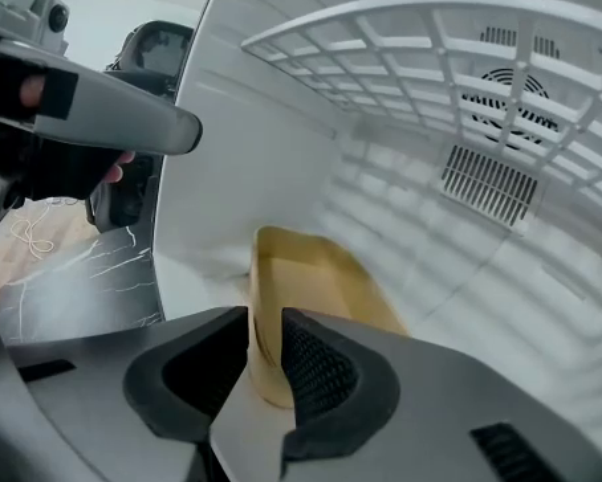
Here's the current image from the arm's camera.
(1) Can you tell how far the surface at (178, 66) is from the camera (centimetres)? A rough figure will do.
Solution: 36cm
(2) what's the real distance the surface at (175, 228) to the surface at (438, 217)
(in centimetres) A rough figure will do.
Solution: 27cm
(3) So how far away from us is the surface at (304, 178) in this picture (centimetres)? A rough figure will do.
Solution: 25cm
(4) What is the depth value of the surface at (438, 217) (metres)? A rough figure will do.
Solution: 0.19m
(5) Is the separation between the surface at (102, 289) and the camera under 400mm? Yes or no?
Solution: yes
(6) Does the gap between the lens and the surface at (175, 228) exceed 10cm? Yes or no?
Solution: yes
